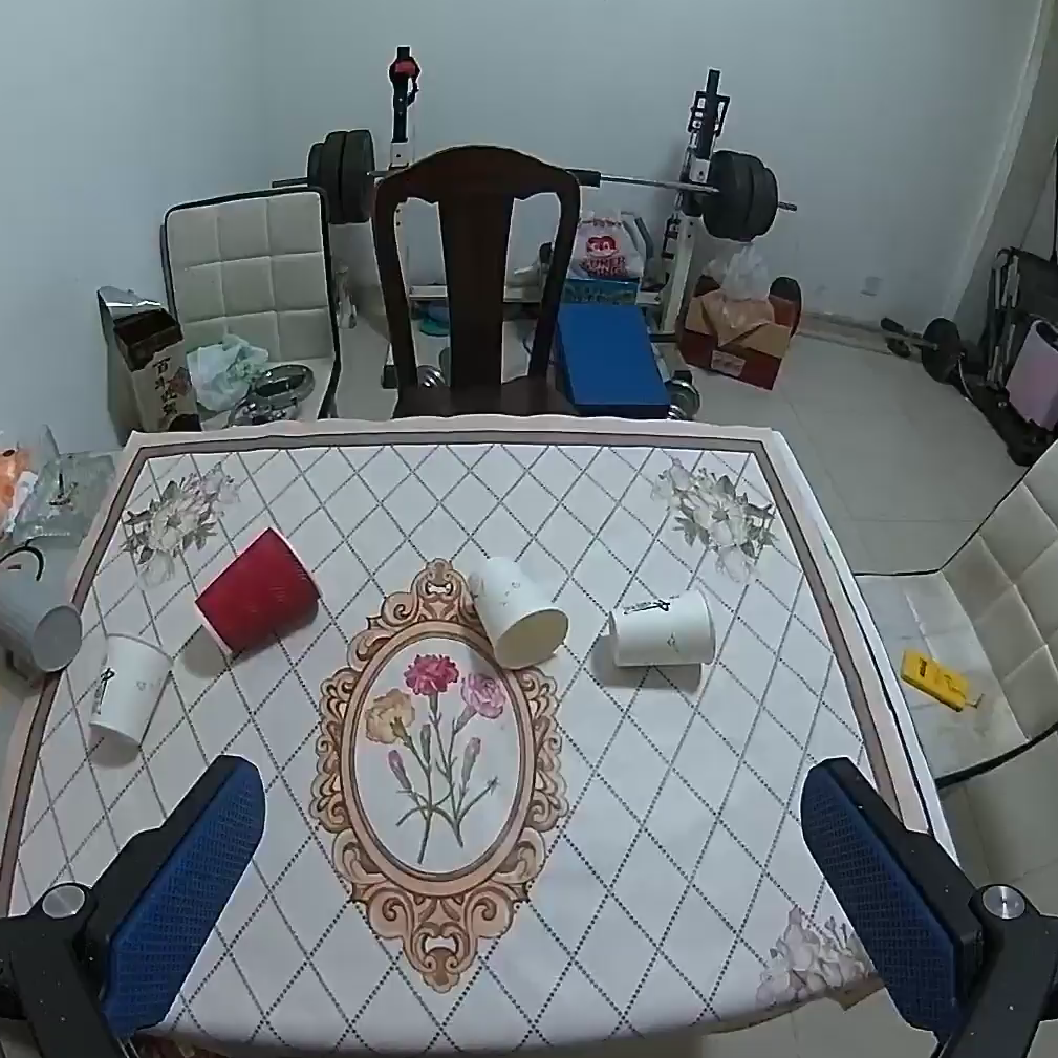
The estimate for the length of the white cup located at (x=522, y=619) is 10.7 cm.
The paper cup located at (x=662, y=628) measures 5.9 cm across.
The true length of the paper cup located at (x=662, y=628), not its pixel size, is 9.4 cm.
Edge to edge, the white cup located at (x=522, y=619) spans 6.1 cm.
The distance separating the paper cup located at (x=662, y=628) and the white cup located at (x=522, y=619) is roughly 12.6 cm.
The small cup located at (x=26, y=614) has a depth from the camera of 50.2 cm.
